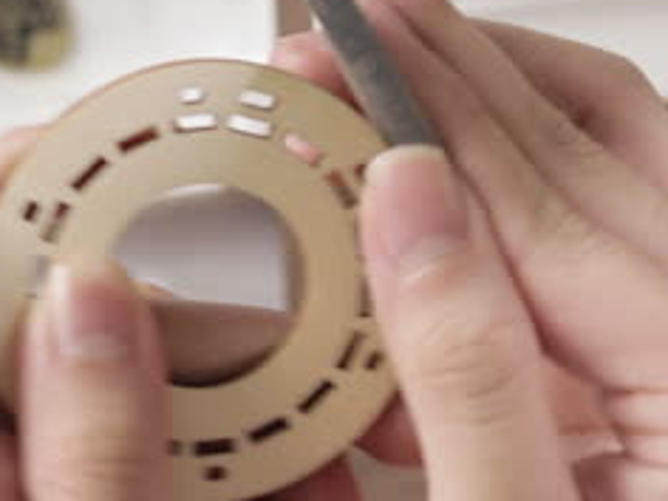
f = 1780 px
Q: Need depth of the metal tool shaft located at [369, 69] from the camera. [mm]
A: ~282 millimeters.
